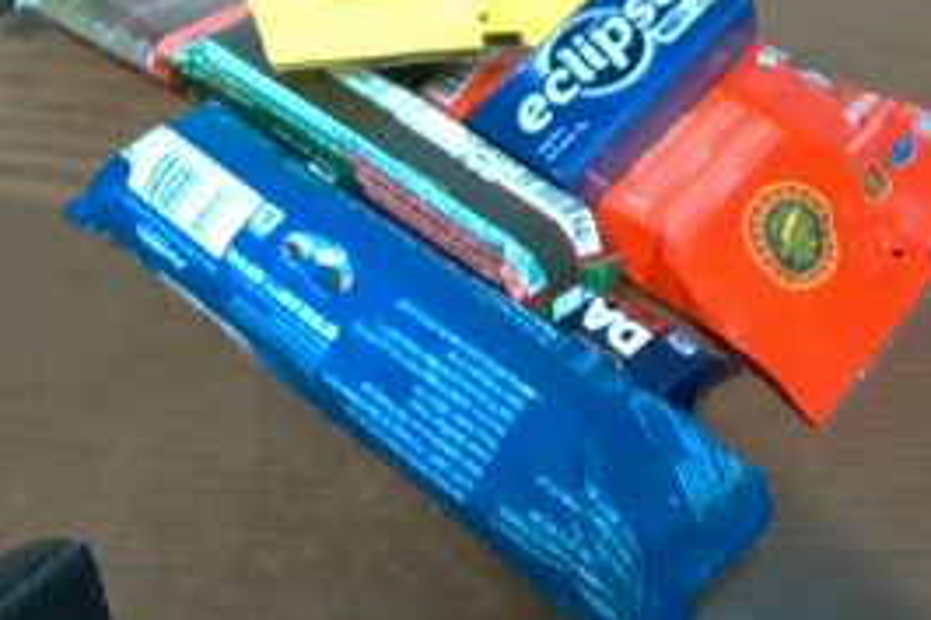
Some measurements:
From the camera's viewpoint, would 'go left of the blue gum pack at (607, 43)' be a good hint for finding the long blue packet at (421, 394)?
yes
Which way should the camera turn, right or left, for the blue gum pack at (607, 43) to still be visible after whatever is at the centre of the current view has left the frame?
right
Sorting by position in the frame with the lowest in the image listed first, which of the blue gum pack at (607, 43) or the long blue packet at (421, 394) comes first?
the long blue packet
